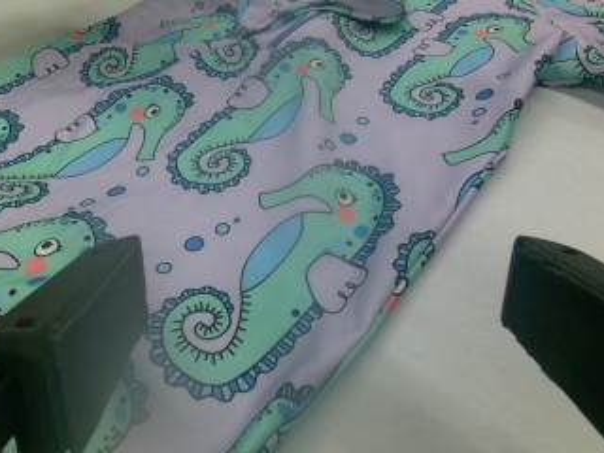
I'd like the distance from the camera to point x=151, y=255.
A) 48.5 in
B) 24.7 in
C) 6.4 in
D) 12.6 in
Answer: C) 6.4 in
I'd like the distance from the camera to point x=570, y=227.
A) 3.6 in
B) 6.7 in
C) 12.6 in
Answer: B) 6.7 in
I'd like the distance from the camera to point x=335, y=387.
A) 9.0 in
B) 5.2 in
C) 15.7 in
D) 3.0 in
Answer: B) 5.2 in
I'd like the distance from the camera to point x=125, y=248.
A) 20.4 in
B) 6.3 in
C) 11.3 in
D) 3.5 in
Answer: D) 3.5 in
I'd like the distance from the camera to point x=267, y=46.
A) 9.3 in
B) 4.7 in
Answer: A) 9.3 in
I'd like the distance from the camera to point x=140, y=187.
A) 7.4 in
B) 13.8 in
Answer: A) 7.4 in
